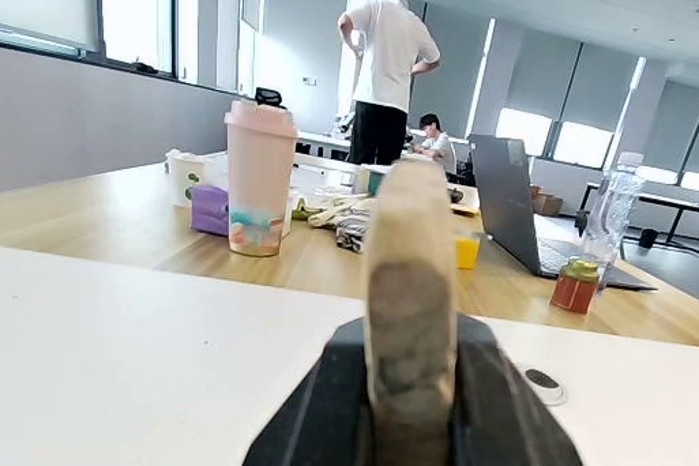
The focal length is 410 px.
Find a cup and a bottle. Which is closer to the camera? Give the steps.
Cup: at (262, 134), depth ≈ 50.0 cm
Bottle: at (619, 190), depth ≈ 62.6 cm
Depths: 50.0 < 62.6
Closer to the camera: cup
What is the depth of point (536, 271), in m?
0.708
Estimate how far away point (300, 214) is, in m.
0.726
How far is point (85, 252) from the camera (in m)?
0.425
